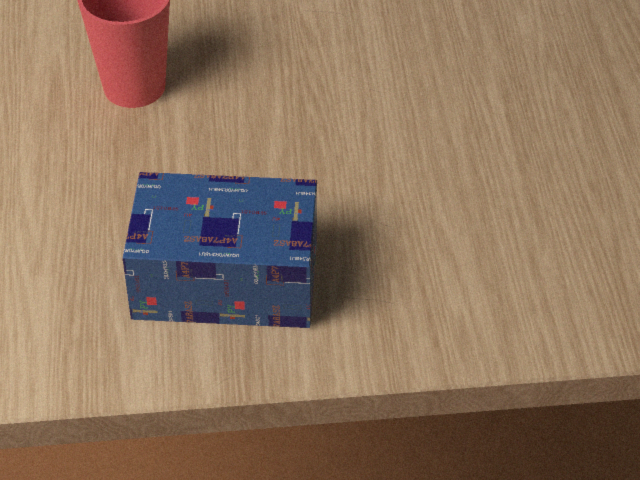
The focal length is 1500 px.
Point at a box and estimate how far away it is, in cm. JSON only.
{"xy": [222, 250], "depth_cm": 93.1}
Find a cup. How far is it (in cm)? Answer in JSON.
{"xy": [129, 47], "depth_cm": 105.6}
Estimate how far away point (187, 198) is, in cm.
96.1
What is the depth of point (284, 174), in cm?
106.2
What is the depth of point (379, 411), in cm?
94.8
